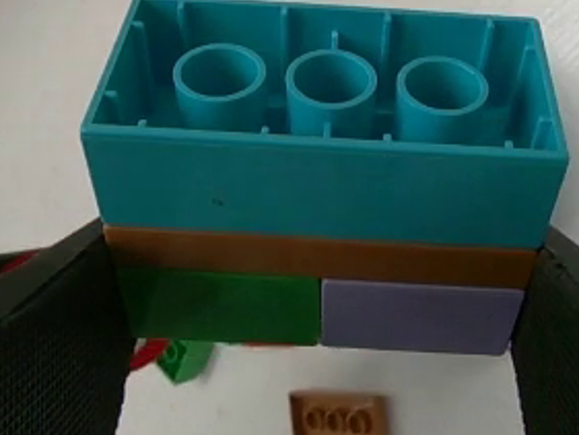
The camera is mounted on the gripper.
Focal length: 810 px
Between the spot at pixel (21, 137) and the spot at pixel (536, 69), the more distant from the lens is the spot at pixel (21, 137).
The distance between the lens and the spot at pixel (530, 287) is 0.123 metres.
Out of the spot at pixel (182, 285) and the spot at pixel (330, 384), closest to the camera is the spot at pixel (182, 285).
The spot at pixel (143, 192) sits 0.117 metres from the camera.
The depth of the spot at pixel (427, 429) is 0.453 metres.
